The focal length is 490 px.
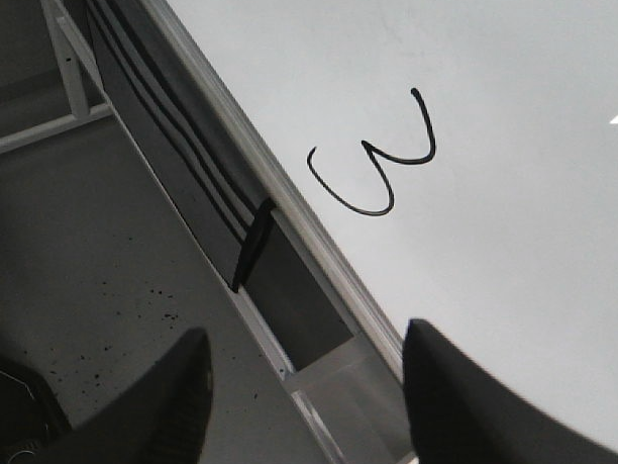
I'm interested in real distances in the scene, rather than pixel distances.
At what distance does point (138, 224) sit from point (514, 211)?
104.0 cm

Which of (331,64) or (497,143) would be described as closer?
(497,143)

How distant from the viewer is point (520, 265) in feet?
0.875

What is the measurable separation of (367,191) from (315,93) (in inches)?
2.84

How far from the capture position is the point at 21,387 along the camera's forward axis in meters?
0.891

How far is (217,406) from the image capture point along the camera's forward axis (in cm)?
105.4

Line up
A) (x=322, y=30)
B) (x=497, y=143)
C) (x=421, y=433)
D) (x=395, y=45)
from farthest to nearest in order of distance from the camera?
(x=322, y=30) > (x=395, y=45) > (x=497, y=143) > (x=421, y=433)

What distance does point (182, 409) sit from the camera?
8.7 cm

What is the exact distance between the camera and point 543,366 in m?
0.269

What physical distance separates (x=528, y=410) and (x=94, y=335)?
110.9 centimetres

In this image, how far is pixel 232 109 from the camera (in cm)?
35.6

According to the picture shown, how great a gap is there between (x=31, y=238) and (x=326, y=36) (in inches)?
40.20

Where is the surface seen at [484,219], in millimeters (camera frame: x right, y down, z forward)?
(97, -7, 273)

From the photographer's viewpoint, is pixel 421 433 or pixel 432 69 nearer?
pixel 421 433

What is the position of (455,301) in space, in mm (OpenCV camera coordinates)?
(86, 41, 290)

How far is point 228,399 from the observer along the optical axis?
106.5cm

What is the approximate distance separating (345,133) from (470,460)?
0.832 feet

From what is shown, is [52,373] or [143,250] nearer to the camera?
[52,373]

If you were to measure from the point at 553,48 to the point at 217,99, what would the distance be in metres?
0.219

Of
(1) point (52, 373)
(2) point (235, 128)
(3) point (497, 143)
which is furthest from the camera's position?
(1) point (52, 373)

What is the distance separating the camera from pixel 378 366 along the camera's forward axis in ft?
1.399

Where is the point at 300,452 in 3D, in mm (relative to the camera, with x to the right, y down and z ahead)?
(-18, 464, 1057)

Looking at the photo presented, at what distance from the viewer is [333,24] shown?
0.303m
